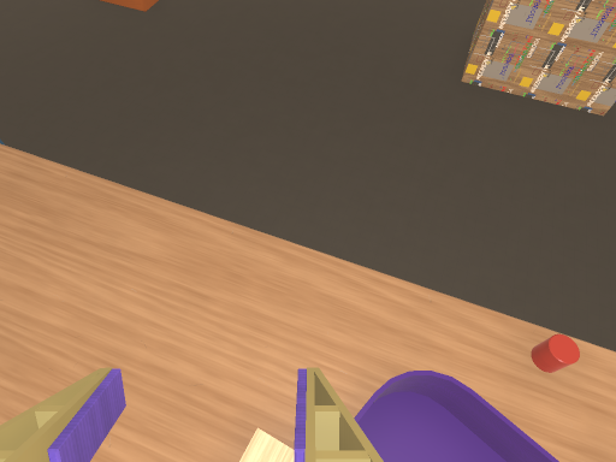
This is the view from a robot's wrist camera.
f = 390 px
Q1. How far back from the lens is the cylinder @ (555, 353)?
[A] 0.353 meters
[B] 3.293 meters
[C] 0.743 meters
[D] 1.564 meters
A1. A

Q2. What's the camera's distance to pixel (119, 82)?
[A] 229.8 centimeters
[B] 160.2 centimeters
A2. B

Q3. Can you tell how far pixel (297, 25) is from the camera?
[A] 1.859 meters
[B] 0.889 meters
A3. A

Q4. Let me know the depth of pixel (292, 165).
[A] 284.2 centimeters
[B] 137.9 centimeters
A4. B

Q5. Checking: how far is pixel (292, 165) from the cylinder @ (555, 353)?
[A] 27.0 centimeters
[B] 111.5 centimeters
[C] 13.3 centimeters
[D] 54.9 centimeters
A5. B

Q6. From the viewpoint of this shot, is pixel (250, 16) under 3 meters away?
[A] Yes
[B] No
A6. A

